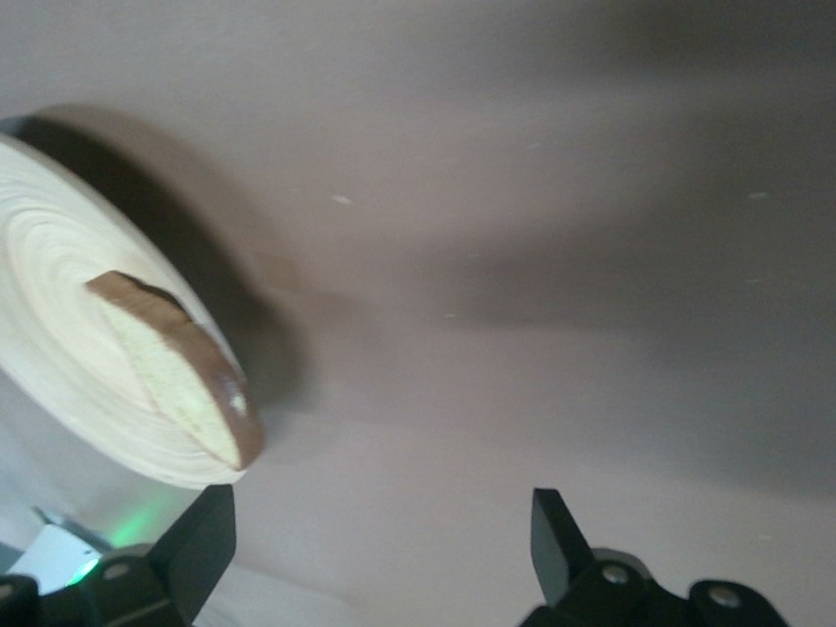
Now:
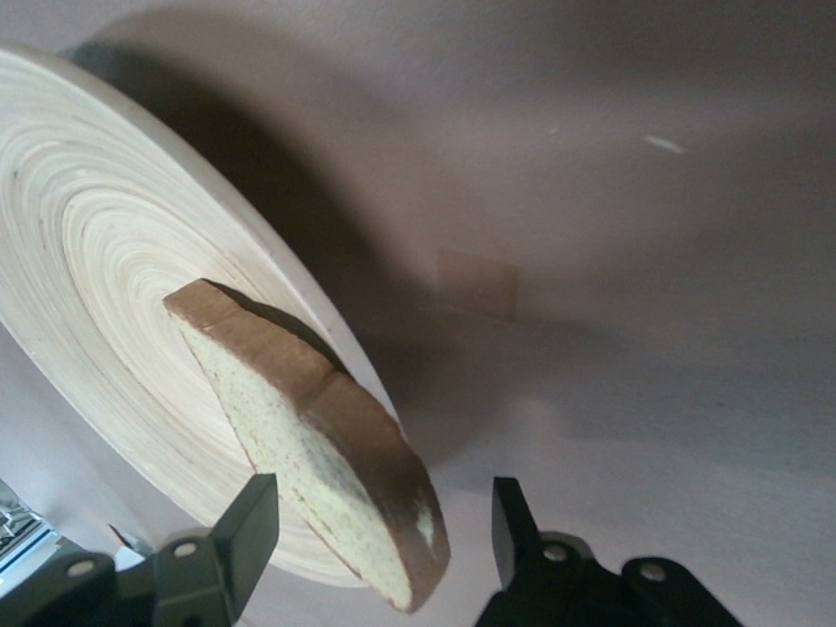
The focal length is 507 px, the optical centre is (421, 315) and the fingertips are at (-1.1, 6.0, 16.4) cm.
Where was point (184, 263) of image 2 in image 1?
[99, 260]
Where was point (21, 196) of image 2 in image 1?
out of view
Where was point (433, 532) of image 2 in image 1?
[246, 408]
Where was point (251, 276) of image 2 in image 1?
[142, 268]
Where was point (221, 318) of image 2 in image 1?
[124, 294]
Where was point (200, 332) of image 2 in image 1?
[109, 303]
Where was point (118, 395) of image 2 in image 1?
[49, 363]
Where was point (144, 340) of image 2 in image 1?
[70, 317]
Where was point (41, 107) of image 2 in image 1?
out of view
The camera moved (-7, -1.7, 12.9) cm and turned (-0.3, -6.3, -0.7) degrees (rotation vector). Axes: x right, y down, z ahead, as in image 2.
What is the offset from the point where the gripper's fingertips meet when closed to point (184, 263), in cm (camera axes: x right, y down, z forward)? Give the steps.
Same point in image 1: (99, 260)
Lens distortion: small, but the shift is too small to rely on once the turn is undone
Depth ≈ 22.1 cm
Right of the camera = (x − centre x) × depth / focal length = (184 − 421) × 22.1 / 507 = -10.3 cm
Down from the camera = (y − centre y) × depth / focal length = (263 − 315) × 22.1 / 507 = -2.3 cm
From the fingertips = (right, down, depth) − fingertips = (-10.3, -2.3, 22.1) − (-1.1, 6.0, 16.4) = (-9.2, -8.3, 5.7) cm
Would the fingertips close on that exact spot? no
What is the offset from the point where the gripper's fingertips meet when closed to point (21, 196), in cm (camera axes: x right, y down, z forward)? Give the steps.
Same point in image 1: out of view, so can't triangulate
Depth ≈ 24.1 cm
Right of the camera ≈ -19.2 cm
Down from the camera ≈ -5.7 cm
From the fingertips = (right, down, depth) − fingertips = (-19.2, -5.7, 24.1) − (-1.1, 6.0, 16.4) = (-18.1, -11.7, 7.7) cm
Would the fingertips close on that exact spot? no
